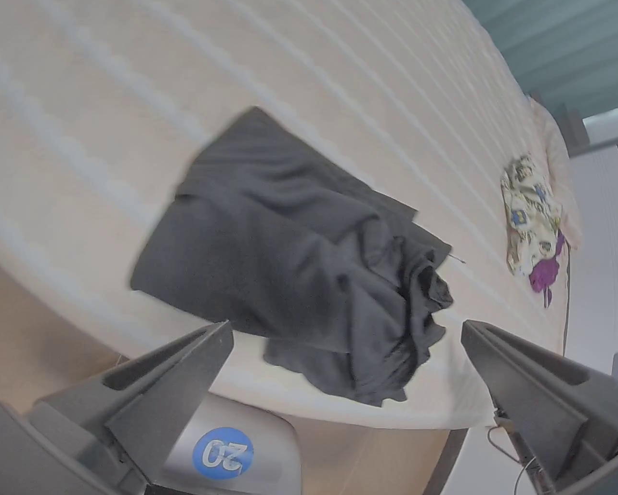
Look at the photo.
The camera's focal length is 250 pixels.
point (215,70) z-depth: 19 centimetres.
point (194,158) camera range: 18 centimetres.
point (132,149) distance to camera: 16 centimetres.
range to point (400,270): 24 centimetres.
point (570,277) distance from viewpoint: 80 centimetres.
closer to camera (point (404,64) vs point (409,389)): Point (409,389).
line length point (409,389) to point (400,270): 16 centimetres.
